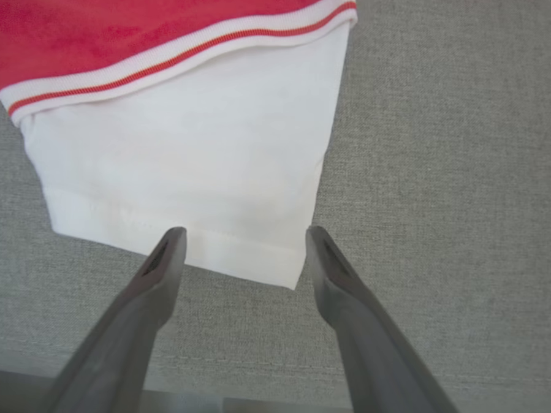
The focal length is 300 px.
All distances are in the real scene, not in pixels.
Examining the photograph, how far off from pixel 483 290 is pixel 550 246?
0.126ft

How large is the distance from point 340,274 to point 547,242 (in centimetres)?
12.5

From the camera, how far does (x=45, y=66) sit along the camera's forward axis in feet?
0.398

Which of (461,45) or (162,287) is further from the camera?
(461,45)

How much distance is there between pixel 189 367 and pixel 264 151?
10.6 cm

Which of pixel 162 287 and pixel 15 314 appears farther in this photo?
pixel 15 314

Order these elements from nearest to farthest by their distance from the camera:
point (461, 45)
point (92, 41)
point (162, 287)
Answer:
point (162, 287) < point (92, 41) < point (461, 45)

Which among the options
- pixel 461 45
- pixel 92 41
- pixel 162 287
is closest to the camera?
pixel 162 287

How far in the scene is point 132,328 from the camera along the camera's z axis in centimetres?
6.5

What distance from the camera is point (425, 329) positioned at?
14.2 centimetres

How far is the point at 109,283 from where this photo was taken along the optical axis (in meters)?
0.132

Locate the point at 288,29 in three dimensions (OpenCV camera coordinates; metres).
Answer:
(0.006, -0.079, 0.132)

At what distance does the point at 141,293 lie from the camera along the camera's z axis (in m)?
0.073

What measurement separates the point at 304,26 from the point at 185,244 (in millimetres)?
108

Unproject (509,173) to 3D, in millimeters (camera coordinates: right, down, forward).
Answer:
(108, -15, 144)

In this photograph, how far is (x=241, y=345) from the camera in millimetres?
139

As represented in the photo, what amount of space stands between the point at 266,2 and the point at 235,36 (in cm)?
2.2

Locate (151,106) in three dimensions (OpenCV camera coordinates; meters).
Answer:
(-0.056, -0.045, 0.130)

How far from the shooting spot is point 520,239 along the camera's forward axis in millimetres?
142

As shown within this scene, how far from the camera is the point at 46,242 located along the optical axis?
0.129 meters

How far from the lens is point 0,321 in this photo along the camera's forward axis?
133mm

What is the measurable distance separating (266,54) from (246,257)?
0.093m

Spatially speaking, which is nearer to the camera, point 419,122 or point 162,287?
point 162,287
